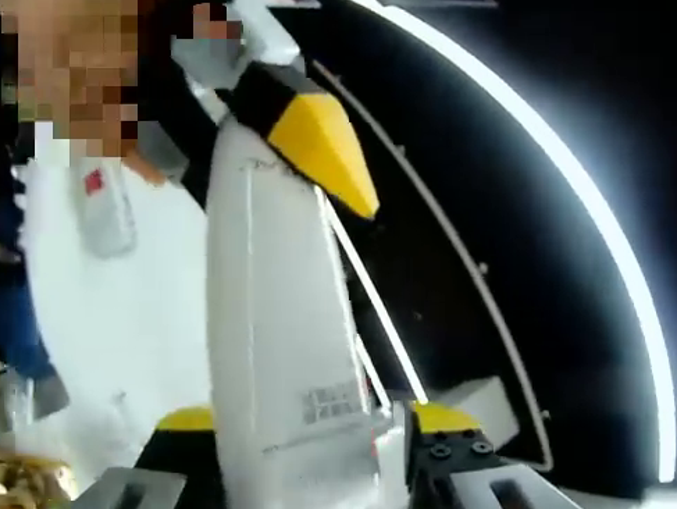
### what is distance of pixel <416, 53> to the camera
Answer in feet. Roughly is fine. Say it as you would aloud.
eight feet

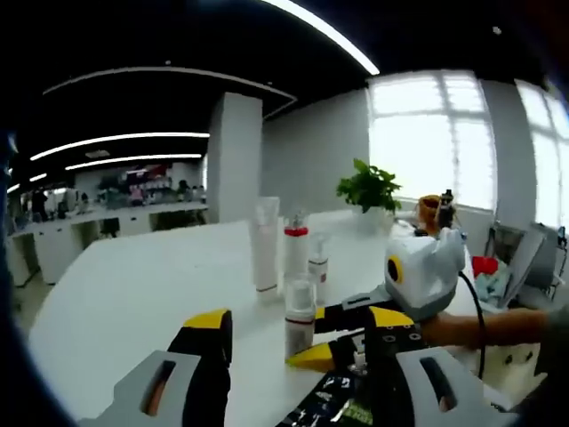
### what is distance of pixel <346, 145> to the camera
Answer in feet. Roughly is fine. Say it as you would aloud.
eight feet

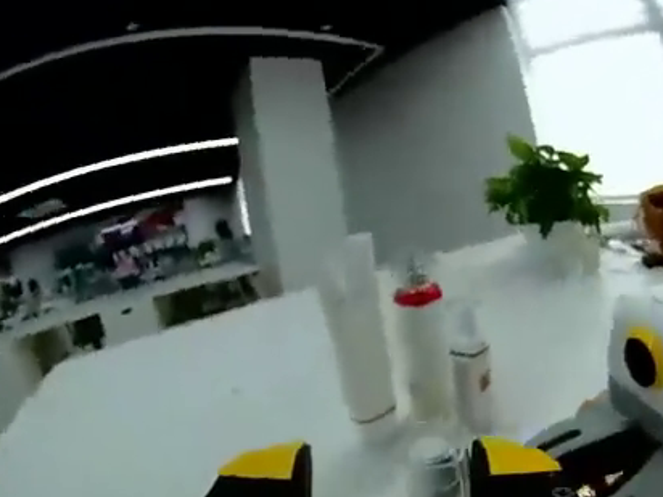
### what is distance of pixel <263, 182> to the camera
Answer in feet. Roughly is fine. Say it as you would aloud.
nine feet

